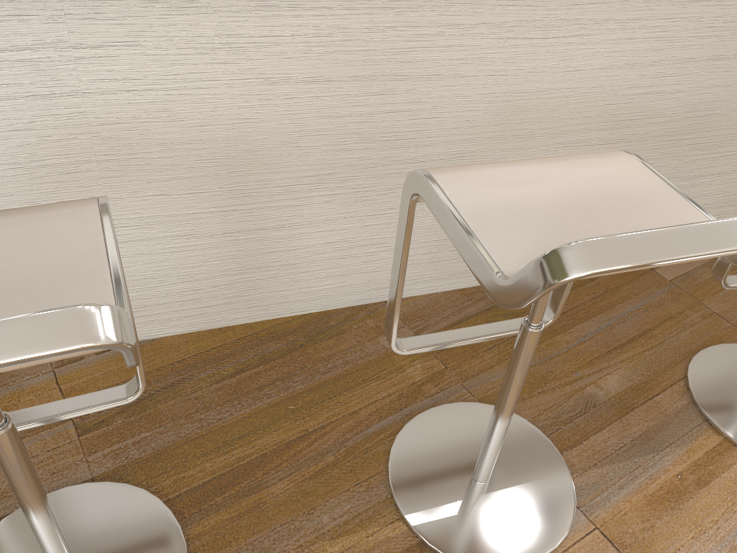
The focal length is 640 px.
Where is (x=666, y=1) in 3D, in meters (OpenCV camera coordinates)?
(0.71, -0.65, 1.52)

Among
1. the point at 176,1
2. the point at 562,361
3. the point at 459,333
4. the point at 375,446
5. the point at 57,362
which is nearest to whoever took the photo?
the point at 176,1

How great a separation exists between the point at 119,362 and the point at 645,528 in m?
1.29

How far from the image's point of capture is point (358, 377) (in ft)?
5.37

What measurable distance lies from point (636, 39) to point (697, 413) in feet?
3.12

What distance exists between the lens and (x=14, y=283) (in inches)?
28.8

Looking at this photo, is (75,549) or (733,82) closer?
(75,549)

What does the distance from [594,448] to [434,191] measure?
35.3 inches

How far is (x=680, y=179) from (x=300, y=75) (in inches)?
49.1

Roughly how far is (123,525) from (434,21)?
122 cm

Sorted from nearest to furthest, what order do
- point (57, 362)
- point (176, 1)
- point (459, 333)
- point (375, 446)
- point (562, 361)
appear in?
1. point (176, 1)
2. point (459, 333)
3. point (375, 446)
4. point (57, 362)
5. point (562, 361)

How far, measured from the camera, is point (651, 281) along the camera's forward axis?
204 centimetres

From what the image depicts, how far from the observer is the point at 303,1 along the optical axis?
126 cm

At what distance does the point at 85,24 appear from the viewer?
116cm

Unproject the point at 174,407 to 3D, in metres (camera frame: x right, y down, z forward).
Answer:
(-0.46, 0.31, 1.52)

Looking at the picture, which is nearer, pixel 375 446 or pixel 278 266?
pixel 375 446

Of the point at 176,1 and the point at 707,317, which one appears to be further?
the point at 707,317

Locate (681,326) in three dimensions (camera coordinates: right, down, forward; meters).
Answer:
(0.92, 0.15, 1.89)

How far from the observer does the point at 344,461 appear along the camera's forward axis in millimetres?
1441

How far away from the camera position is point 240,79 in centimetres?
131

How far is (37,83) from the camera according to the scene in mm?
1198

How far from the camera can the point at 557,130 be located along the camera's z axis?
1.67 m

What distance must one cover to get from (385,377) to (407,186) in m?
0.71
